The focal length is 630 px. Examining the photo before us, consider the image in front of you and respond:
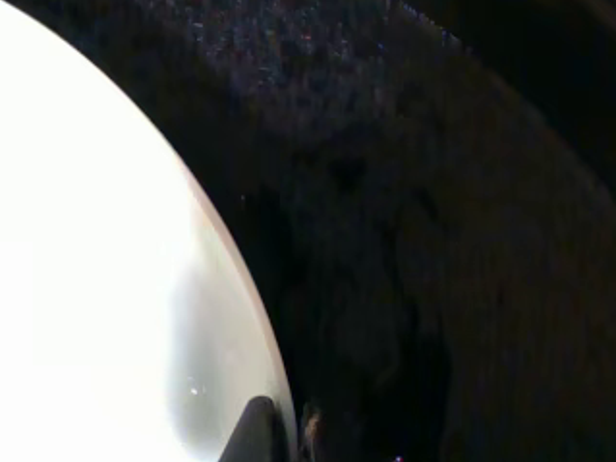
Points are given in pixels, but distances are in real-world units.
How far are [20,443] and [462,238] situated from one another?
0.086m

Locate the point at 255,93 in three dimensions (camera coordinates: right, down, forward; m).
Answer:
(-0.009, -0.025, 0.112)

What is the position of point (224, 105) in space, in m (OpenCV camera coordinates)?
(-0.015, -0.023, 0.112)

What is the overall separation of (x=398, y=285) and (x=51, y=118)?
0.068 m

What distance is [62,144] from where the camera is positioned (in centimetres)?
10.7

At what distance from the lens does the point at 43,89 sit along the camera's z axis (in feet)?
0.349

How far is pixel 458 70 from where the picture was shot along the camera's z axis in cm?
11.3

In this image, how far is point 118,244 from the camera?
108 millimetres

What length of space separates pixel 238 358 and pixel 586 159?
0.231ft

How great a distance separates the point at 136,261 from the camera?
10.8 centimetres

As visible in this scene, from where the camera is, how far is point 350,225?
0.369 ft

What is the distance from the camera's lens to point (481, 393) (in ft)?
0.372

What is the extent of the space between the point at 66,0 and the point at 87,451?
3.18 inches

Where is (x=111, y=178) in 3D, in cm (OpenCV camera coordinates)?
(-3.4, -0.9, 10.7)

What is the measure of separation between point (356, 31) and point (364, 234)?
36 millimetres

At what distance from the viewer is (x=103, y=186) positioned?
0.107 m

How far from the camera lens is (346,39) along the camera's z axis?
0.368 feet

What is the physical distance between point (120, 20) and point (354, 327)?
0.070m
